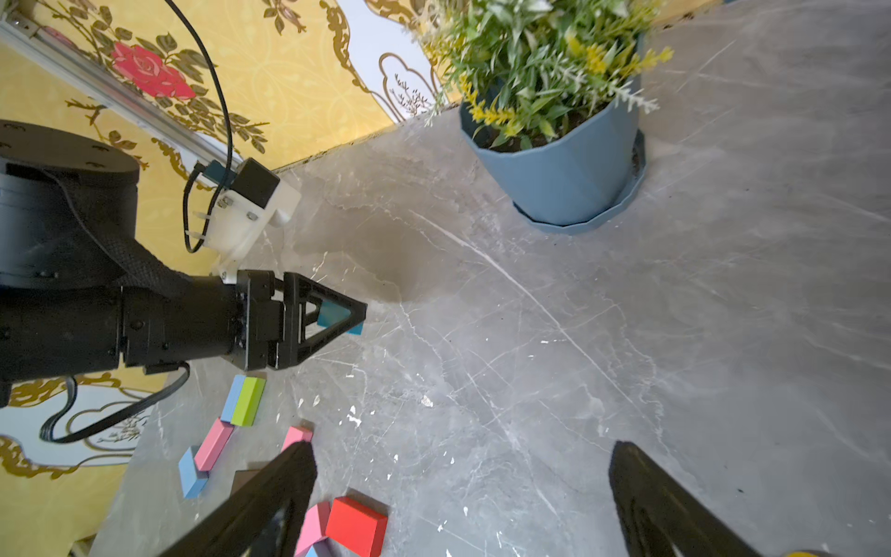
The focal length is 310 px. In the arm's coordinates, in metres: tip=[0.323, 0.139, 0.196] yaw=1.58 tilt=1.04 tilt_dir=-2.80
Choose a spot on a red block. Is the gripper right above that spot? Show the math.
Red block: at (357, 527)
Spot straight below the gripper: (573, 462)
Error right in the picture ≈ -0.199 m
Error up in the picture ≈ -0.052 m
Picture right, in the arm's axes = (cos(yaw), sin(yaw)) = (cos(1.58), sin(1.58)) = (-0.009, 1.000)
Picture up, in the arm's axes = (-sin(yaw), cos(yaw)) = (-1.000, -0.009)
Move = error right × picture right + error up × picture up = -0.199 × (-0.009, 1.000) + (-0.052) × (-1.000, -0.009) = (0.054, -0.199) m
Target = tip + move = (0.323, 0.139) + (0.054, -0.199) = (0.377, -0.060) m
Length of the move = √(0.054² + (-0.199)²) = 0.206 m
Lined up (within 0.02 m)? 0.206 ≥ 0.02, so no
